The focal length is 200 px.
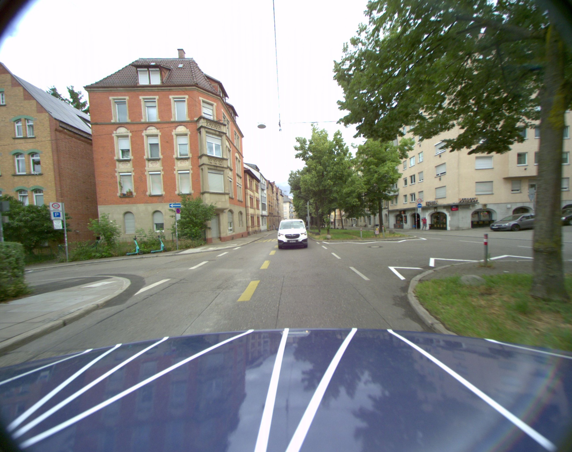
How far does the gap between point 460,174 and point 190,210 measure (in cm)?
2752

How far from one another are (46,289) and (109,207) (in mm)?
14123

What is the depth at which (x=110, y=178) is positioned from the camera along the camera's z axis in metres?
17.5

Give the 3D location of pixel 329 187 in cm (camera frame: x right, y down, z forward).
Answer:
(372, -355, 1774)

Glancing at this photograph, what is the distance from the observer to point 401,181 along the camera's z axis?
34157mm

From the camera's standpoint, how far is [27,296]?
5.44 metres

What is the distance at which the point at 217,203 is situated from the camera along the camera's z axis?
17905 mm

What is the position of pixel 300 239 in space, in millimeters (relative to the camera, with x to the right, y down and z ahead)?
(946, 799, 13900)

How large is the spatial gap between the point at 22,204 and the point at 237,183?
55.2ft

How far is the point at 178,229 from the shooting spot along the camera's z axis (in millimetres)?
16061

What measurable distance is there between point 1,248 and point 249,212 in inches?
1027

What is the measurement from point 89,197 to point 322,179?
2304 cm

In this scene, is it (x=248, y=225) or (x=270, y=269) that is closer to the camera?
(x=270, y=269)

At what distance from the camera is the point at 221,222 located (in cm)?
1890

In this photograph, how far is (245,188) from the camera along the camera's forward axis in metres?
31.1

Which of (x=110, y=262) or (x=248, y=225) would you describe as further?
(x=248, y=225)

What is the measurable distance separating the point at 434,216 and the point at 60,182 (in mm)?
40943

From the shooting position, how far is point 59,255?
1426 centimetres

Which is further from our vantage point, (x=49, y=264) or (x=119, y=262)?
(x=49, y=264)

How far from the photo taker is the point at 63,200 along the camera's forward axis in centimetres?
1762

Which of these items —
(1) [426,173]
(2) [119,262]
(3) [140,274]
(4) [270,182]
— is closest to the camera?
(3) [140,274]

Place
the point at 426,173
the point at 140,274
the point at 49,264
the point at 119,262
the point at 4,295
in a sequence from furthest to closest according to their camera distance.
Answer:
the point at 426,173 → the point at 49,264 → the point at 119,262 → the point at 140,274 → the point at 4,295

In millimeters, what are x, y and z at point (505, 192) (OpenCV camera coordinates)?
(23684, -3901, 21807)
